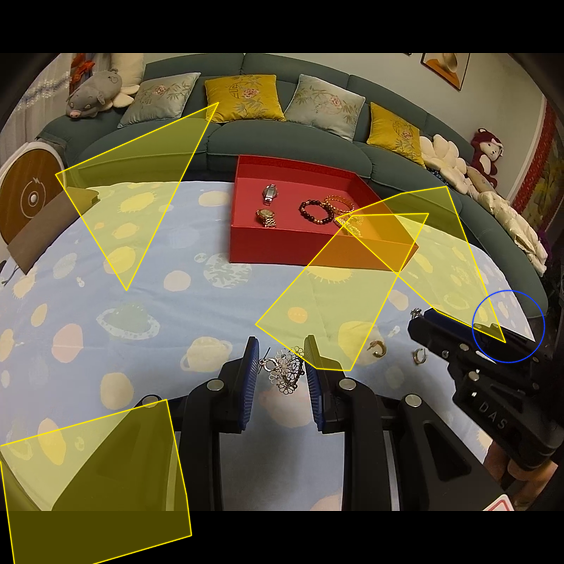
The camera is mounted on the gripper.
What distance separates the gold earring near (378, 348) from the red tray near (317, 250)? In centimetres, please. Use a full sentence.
The Euclidean distance from the gold earring near (378, 348) to the red tray near (317, 250) measures 12.3cm.

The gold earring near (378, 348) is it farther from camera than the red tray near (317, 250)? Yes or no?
No.

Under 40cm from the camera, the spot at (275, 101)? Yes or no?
No.

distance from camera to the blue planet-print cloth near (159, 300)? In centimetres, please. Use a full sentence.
From the lens, the blue planet-print cloth near (159, 300) is about 18.8cm away.

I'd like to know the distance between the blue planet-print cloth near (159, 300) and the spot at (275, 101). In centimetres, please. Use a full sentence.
The actual distance between the blue planet-print cloth near (159, 300) and the spot at (275, 101) is close to 124.0cm.

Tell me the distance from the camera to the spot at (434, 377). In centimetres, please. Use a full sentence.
In camera coordinates, the spot at (434, 377) has a depth of 18.7cm.

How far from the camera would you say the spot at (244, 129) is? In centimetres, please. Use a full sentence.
The z-distance from the camera to the spot at (244, 129) is 73.4cm.

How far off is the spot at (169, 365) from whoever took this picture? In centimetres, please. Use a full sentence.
The distance from the camera to the spot at (169, 365) comes out to 15.3cm.

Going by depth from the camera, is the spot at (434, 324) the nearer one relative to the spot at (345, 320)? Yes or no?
Yes.

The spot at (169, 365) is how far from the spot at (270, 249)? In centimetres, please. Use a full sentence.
From the spot at (270, 249) to the spot at (169, 365) it is 14.9cm.

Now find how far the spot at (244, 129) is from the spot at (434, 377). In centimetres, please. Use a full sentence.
Between the spot at (434, 377) and the spot at (244, 129), the distance is 101.3cm.

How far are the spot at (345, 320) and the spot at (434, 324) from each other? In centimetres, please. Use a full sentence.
A straight line from the spot at (345, 320) to the spot at (434, 324) would be 9.7cm long.

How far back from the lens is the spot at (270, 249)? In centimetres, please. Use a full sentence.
The camera is separated from the spot at (270, 249) by 22.5cm.

